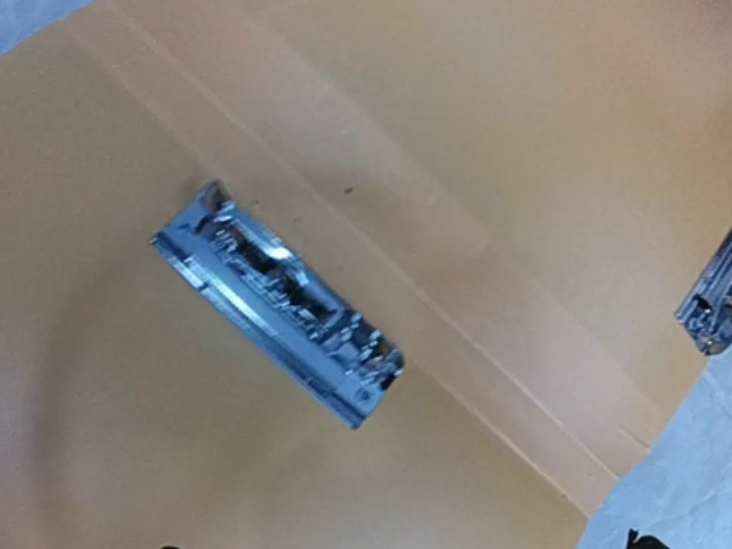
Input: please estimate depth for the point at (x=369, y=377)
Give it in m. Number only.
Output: 0.19
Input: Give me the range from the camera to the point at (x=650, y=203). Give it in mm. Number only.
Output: 224
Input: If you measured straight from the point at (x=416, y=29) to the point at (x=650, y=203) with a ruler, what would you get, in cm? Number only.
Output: 13
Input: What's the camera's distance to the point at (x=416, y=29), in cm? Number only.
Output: 22
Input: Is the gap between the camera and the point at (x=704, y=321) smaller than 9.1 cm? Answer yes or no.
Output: No
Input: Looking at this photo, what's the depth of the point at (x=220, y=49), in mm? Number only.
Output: 218
